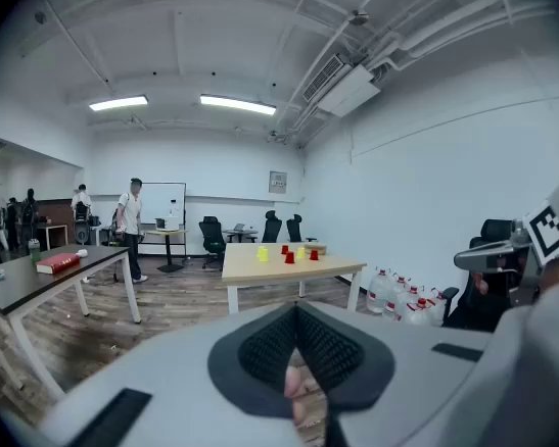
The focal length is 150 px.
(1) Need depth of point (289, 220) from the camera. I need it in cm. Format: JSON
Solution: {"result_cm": 307.3}
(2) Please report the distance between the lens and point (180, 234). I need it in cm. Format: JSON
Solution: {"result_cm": 318.5}
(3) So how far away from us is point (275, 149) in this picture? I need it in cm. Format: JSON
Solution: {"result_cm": 377.5}
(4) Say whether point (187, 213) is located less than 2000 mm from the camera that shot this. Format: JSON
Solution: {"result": false}
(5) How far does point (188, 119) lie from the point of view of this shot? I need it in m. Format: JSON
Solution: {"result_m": 2.910}
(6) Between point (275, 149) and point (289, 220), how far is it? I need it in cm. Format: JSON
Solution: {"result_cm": 202.5}
